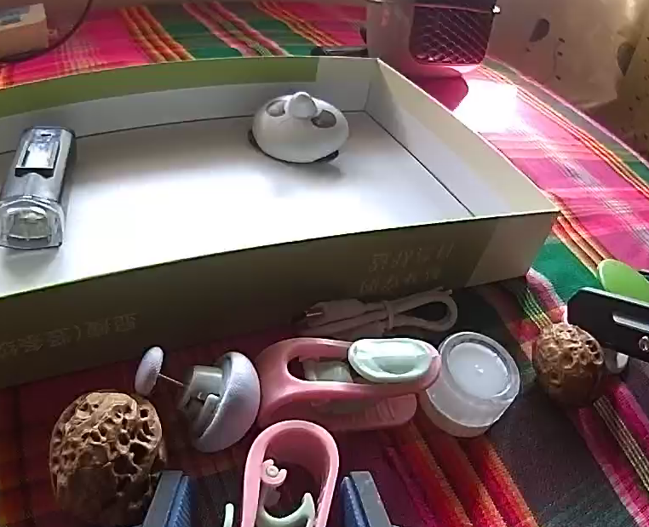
distance from camera to the surface at (555, 506)?
A: 0.9 in B: 3.0 in C: 5.3 in D: 1.7 in
C: 5.3 in

Estimate how far from the lens the surface at (618, 151) is.
A: 53.2 in B: 99.3 in C: 15.3 in D: 28.5 in
C: 15.3 in

For this image, determine the depth of the surface at (94, 94).
A: 8.8 in B: 18.4 in
A: 8.8 in

Straight-line distance, the surface at (457, 304) to the surface at (618, 151)?
A: 11.9 in B: 5.6 in C: 25.5 in
A: 11.9 in

